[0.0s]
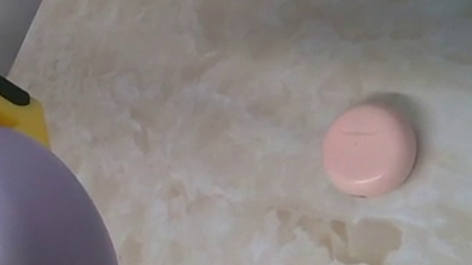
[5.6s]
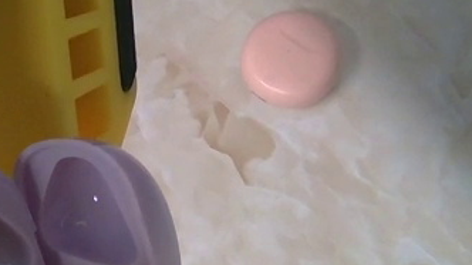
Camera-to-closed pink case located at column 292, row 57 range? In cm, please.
27.1 centimeters
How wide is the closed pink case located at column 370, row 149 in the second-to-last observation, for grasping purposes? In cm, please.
4.9 centimeters
